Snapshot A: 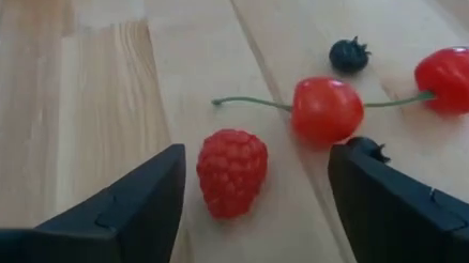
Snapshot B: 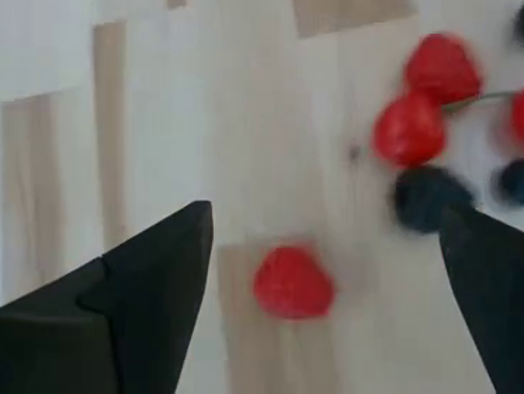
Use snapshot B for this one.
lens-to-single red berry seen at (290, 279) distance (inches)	6
